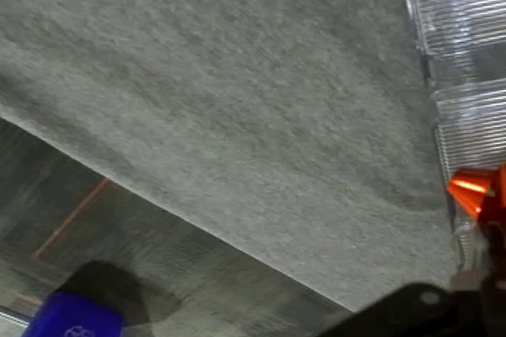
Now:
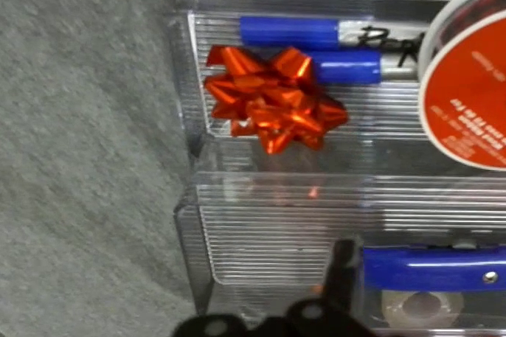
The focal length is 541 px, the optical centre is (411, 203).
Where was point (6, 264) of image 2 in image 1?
[261, 203]
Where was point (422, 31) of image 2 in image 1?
out of view
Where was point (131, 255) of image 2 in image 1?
[360, 178]
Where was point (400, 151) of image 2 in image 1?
out of view
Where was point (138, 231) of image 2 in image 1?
[365, 156]
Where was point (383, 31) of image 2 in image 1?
out of view
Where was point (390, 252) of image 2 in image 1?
out of view
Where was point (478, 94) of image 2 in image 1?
out of view
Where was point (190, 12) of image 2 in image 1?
out of view
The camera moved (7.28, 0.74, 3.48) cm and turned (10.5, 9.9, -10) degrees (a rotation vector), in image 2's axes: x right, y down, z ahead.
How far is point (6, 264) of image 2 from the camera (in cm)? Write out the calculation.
Match in image 1: (261, 203)
Lens distortion: small
Without the rotation = (261, 203) rotated by (-10.5, -9.9, 10) degrees = (145, 269)
Parallax in x = 145 - 6 = 139 px
Pixels from centre = 145 - 411 = -266 px
Depth = (focal length × move right - pixels from centre × move ahead) / parallax = (541 × 7.28 - (-266) × 3.48) / 139 = (3938.48 - (-925.68)) / 139 = 4864.16 / 139 = 35.0 cm
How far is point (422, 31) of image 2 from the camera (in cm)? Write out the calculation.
Match in image 1: out of view, so can't triangulate
Depth by eye ≈ 24.8 cm
